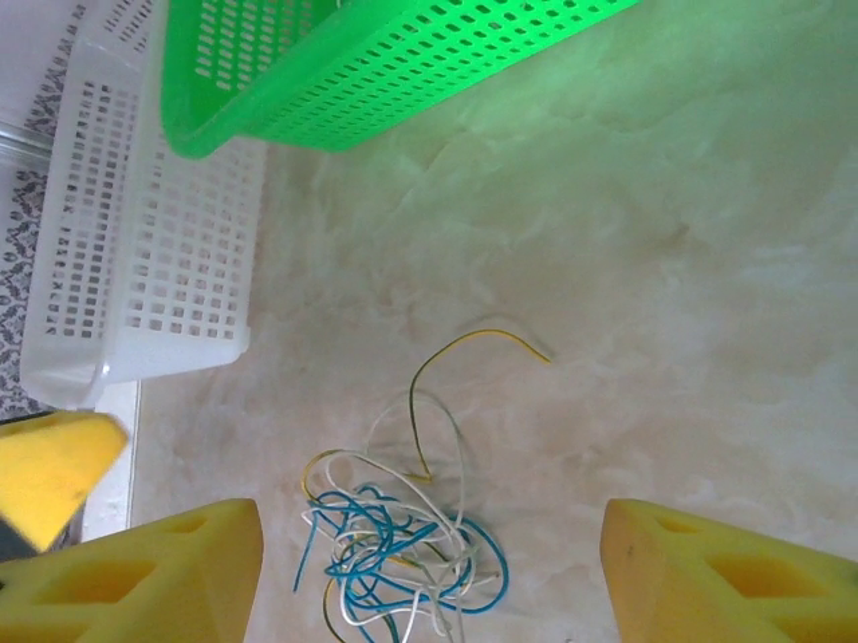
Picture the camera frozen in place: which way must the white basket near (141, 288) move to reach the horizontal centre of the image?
right

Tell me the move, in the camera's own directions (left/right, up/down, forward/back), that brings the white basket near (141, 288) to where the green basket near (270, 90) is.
4.2 inches to the right, then 2.9 inches up, then 4.0 inches back

